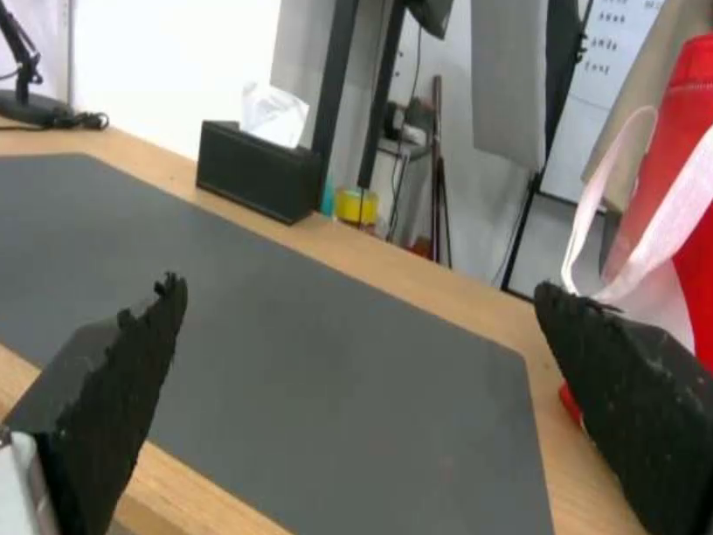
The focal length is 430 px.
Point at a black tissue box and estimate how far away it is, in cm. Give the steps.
Pixel: (273, 178)
Opposite edges: (199, 150), (319, 194)
Size in pixels = sqrt((319 - 199)^2 + (194 - 150)^2) = 128 px
True size ≈ 24.1 cm
Distance from the camera = focal length * true size / size in pixels = 430 * 24.1 / 128 = 81.0 cm
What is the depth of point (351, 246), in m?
0.771
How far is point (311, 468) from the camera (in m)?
0.320
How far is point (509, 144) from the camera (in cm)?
178.0
